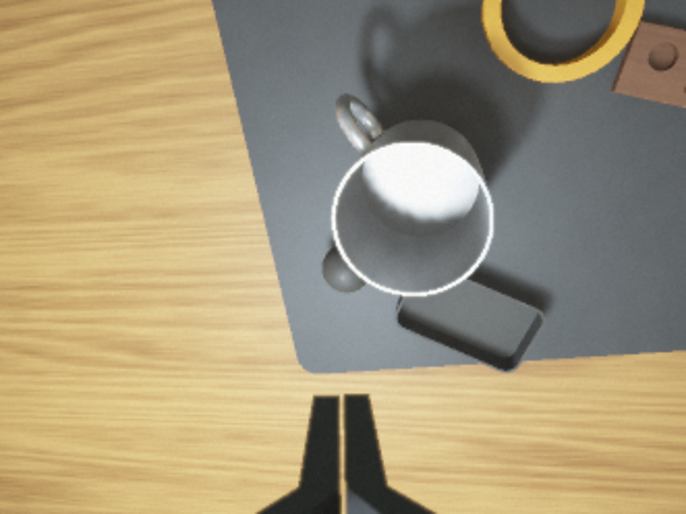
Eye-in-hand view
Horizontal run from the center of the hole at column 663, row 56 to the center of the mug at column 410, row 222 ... 180 mm
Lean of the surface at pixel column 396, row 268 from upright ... 0°
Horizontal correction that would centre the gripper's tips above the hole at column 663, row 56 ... 178 mm
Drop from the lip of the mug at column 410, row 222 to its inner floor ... 105 mm
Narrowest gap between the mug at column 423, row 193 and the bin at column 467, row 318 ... 14 mm
